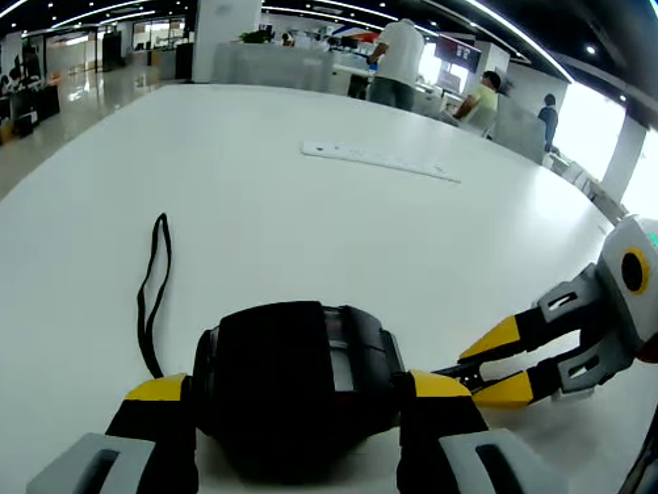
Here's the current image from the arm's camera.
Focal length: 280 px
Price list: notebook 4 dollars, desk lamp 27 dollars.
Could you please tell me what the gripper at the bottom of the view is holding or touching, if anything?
A bulky black object

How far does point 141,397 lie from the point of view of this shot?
Roughly 7.0 centimeters

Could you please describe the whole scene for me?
A white table stands in a bright, open office, with a bulky black object and a thin white strip on it. Yellow-tipped gripper fingers are around the black object, and another yellow-tipped gripper reaches in from the right. People and desks are visible in the background.

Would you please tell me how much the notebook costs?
4 dollars

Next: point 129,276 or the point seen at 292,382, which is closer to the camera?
The point seen at 292,382

